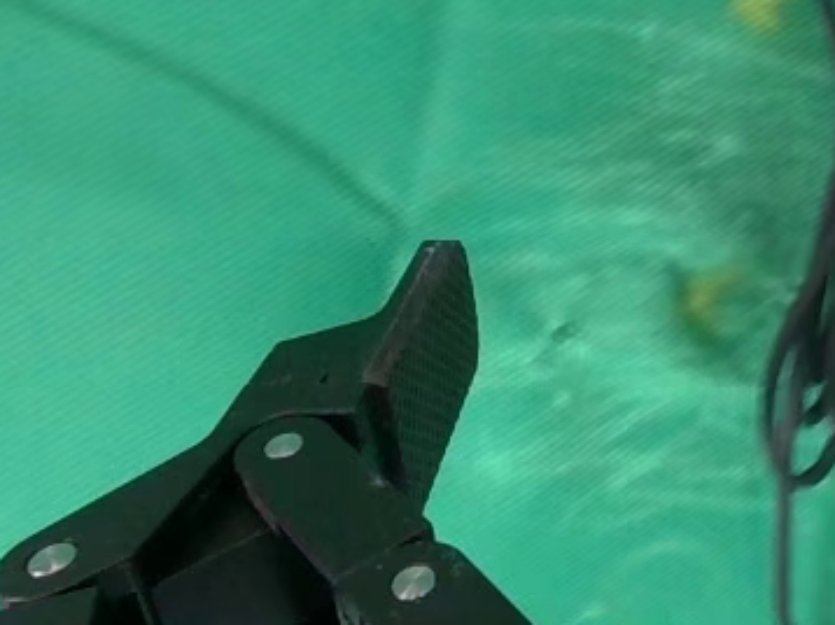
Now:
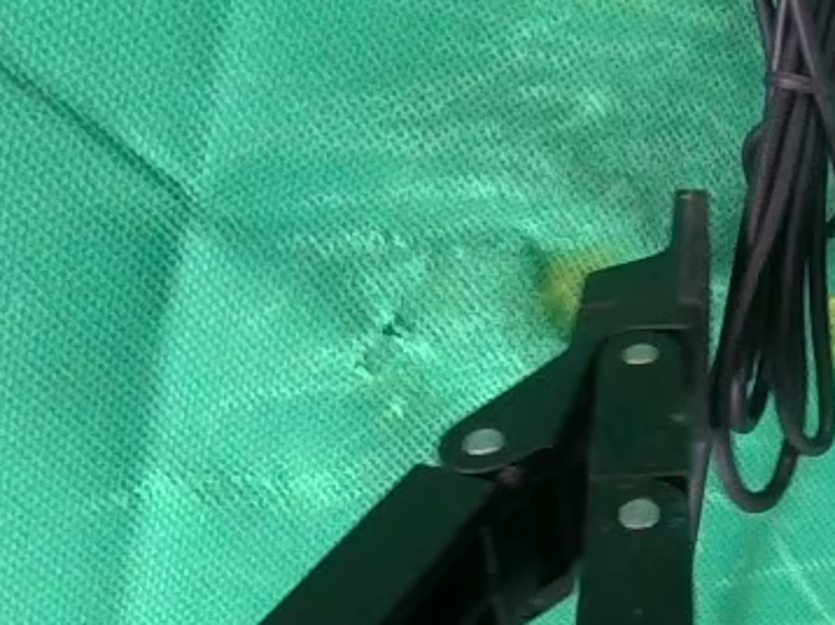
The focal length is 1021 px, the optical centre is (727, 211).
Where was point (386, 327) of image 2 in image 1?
[555, 332]
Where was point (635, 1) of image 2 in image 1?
[759, 59]
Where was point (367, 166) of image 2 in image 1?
[541, 199]
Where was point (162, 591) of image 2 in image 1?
hidden
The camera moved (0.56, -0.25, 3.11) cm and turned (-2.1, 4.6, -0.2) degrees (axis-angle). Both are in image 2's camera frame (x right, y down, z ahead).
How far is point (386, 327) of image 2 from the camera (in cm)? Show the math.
Same point in image 1: (555, 332)
Lens distortion: small
Corrected for the turn = (555, 332) rotated by (2.1, -4.6, 0.2) degrees = (470, 295)
Disparity in x = 470 − 386 = 84 px
Pixels from centre = 470 − 727 = -257 px
Depth = (focal length × move right − pixels from centre × move ahead) ÷ disparity = (1021 × 0.56 − (-257) × 3.11) ÷ 84 = (571.76 − (-799.27)) ÷ 84 = 1371.03 ÷ 84 = 16.3 cm
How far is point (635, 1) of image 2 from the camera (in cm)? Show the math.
Same point in image 1: (759, 59)
Lens distortion: small
Corrected for the turn = (759, 59) rotated by (2.1, -4.6, 0.2) degrees = (678, 20)
Disparity in x = 678 − 635 = 43 px
Pixels from centre = 678 − 727 = -49 px
Depth = (focal length × move right − pixels from centre × move ahead) ÷ disparity = (1021 × 0.56 − (-49) × 3.11) ÷ 43 = (571.76 − (-152.39)) ÷ 43 = 724.15 ÷ 43 = 16.8 cm
